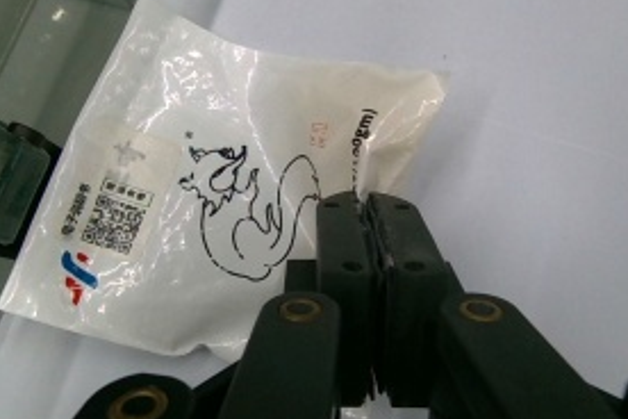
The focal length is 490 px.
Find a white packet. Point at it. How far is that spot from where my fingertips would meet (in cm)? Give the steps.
Where the fingertips would meet: at (377, 265), depth ≈ 11.2 cm
White packet: at (226, 130), depth ≈ 11.9 cm
Ahead = object depth - fingertip depth = 11.9 - 11.2 = 0.7 cm
Right of the fingertips ≈ -3.6 cm
Down from the fingertips ≈ -3.2 cm
Straight-line distance = √(ahead² + right² + down²) = √(0.7² + (-3.6)² + (-3.2)²) = 4.9 cm
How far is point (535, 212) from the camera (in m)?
0.111
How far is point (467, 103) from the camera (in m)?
0.118
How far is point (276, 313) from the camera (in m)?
0.072
